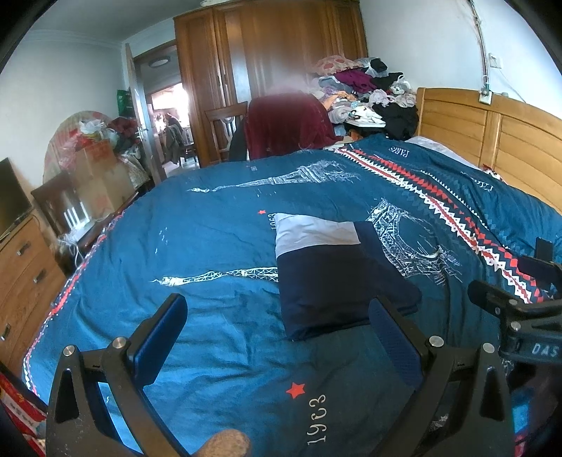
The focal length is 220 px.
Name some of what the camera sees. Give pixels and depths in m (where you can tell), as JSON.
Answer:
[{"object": "wooden dresser", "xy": [21, 274]}, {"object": "wooden wardrobe", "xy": [281, 53], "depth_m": 1.526}, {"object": "folded garment", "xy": [333, 274], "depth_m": 0.415}, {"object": "wooden headboard", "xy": [492, 140]}, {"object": "blue duvet", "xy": [217, 225], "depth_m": 0.660}]

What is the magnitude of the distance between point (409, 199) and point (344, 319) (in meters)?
0.521

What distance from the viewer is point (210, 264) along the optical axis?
513mm

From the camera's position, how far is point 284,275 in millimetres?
440

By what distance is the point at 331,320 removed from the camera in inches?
12.98

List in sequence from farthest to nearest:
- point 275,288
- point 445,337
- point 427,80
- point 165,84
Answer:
point 165,84
point 427,80
point 275,288
point 445,337

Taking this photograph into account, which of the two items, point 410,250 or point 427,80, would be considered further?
point 427,80

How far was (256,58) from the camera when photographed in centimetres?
155.0

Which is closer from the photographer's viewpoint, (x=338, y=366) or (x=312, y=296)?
(x=338, y=366)

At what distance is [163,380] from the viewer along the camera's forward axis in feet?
0.844

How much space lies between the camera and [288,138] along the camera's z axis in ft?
4.887

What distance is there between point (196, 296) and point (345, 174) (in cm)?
76.0

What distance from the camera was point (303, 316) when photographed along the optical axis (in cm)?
34.3

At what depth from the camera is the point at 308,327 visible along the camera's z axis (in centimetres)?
32.7

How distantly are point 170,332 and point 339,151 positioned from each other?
1364mm

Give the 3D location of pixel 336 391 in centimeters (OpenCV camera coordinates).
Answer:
(8.1, 22.6, 24.0)

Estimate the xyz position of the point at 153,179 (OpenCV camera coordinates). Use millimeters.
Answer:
(-1375, -597, 2009)

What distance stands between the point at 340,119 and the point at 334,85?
0.330m
